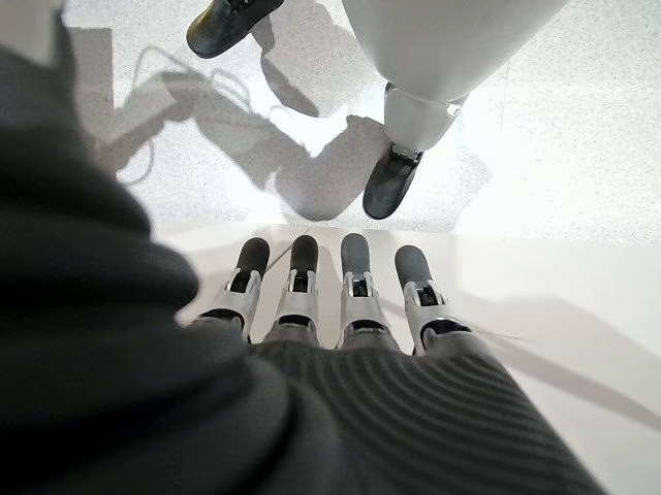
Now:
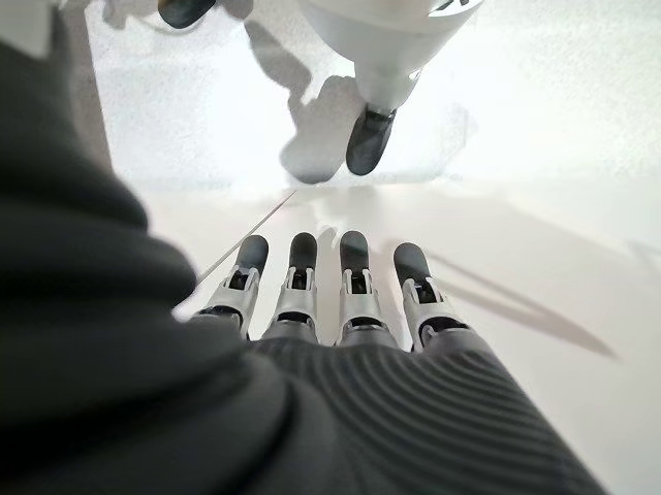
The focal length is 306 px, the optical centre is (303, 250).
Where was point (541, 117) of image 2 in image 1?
[573, 176]
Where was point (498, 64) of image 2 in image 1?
[529, 119]
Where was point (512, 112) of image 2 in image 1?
[542, 169]
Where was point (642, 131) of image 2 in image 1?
out of view
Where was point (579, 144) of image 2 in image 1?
[613, 208]
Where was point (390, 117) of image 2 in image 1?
[415, 161]
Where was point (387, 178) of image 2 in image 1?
[406, 225]
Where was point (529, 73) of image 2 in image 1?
[561, 131]
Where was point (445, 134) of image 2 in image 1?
[470, 185]
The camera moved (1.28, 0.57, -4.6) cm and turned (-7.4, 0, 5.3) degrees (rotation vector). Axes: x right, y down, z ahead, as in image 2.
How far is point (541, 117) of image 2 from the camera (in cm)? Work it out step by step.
Match in image 1: (573, 176)
Lens distortion: small
With the camera's turn undone = (573, 176) rotated by (7.4, 0, -5.3) degrees = (575, 106)
Disparity in x = 575 − 541 = 34 px
Pixels from centre = 575 − 303 = 272 px
Depth = (focal length × move right − pixels from centre × move ahead) / disparity = (306 × 1.28 − 272 × (-4.6)) / 34 = (391.68 − (-1251.2)) / 34 = 1642.88 / 34 = 48.3 cm
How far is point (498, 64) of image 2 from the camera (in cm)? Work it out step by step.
Match in image 1: (529, 119)
Lens distortion: small
With the camera's turn undone = (529, 119) rotated by (7.4, 0, -5.3) degrees = (529, 47)
Disparity in x = 529 − 498 = 31 px
Pixels from centre = 529 − 303 = 226 px
Depth = (focal length × move right − pixels from centre × move ahead) / disparity = (306 × 1.28 − 226 × (-4.6)) / 31 = (391.68 − (-1039.6)) / 31 = 1431.28 / 31 = 46.2 cm
